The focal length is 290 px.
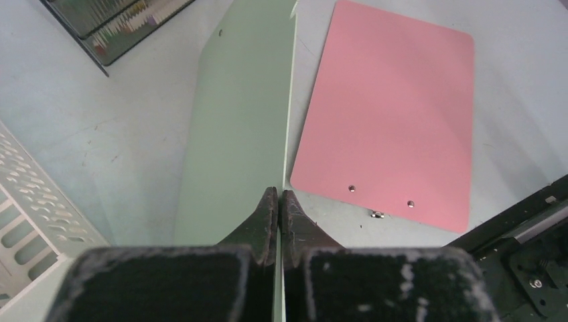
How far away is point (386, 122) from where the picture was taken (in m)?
0.374

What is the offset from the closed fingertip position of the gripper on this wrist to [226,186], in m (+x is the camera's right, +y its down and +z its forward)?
(-0.042, 0.000, 0.066)

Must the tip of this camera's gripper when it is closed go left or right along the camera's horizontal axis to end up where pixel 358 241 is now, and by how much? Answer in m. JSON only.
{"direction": "right", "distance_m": 0.085}

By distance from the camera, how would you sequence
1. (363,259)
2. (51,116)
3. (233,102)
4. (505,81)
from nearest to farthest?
(363,259) → (233,102) → (51,116) → (505,81)

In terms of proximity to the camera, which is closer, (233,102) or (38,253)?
(233,102)

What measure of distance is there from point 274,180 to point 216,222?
86 mm

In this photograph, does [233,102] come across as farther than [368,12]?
No

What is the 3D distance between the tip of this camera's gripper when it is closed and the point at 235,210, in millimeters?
57

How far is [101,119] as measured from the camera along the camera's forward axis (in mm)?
349

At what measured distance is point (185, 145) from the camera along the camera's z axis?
1.140ft

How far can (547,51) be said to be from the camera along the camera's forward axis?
440mm

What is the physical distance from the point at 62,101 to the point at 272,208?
371 millimetres

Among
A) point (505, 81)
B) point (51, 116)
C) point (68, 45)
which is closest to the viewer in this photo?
point (51, 116)

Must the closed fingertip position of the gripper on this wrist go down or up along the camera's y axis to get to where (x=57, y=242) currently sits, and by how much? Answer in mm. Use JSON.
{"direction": "down", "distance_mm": 47}

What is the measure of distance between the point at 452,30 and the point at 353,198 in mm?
314

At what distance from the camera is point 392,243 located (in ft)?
1.097

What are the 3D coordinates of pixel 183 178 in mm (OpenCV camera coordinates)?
(-116, 19, 327)

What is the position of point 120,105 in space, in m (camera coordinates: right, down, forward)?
(-0.205, -0.070, 0.356)

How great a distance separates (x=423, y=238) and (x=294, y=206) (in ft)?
0.928

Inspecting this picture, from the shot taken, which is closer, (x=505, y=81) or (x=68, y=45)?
(x=68, y=45)

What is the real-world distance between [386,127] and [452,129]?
0.298ft

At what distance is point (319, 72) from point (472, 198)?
0.255m

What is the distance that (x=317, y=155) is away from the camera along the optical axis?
35.2cm

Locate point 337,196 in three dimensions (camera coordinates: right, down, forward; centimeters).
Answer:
(6.0, 4.1, 33.7)

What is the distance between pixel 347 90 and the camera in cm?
38.5

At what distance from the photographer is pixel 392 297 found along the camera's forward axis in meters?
0.031

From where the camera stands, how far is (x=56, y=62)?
367 mm
